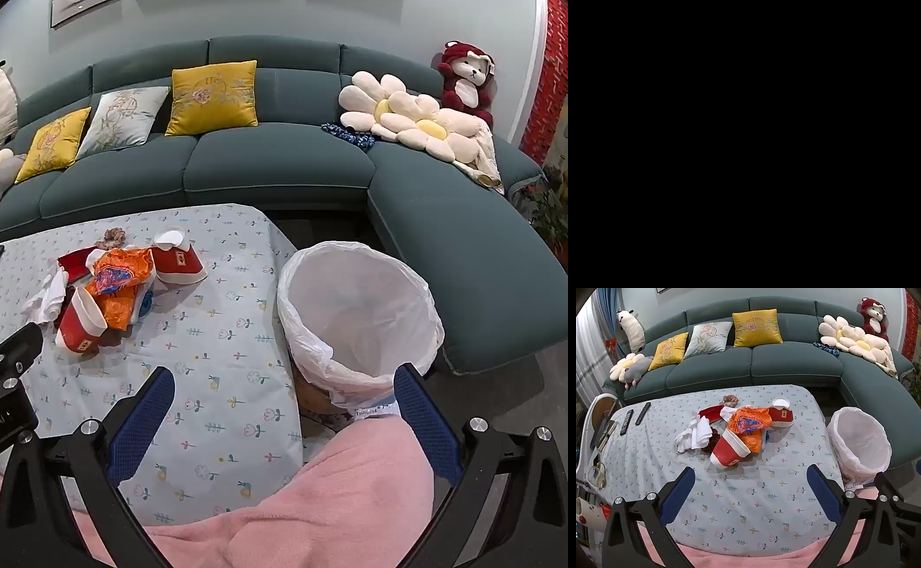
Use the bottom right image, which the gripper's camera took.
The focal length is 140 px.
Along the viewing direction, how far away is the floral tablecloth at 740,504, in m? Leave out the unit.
0.284
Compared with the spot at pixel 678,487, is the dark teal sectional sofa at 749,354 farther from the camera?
yes
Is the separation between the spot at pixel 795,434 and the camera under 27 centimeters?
no
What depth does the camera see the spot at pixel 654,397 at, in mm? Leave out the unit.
1009
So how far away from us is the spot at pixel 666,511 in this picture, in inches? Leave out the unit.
2.5
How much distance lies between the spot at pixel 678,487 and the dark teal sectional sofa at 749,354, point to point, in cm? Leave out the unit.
105.8
